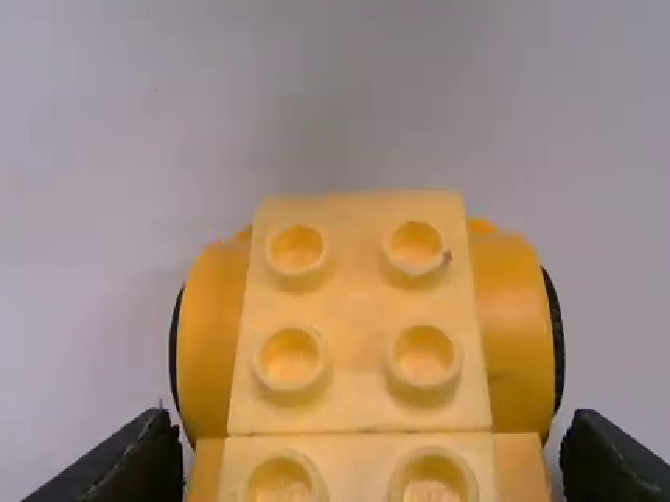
Is the yellow block at x=361, y=336 farther than 5.7 centimetres from the gripper's fingertips by straight-line distance? True or false?
False.
Toward the yellow block at x=361, y=336, how far does the yellow build at x=366, y=366 need to go in each camera direction: left/right, up/down, forward/back?
0.1 centimetres left; 0.3 centimetres up; 0.3 centimetres forward.
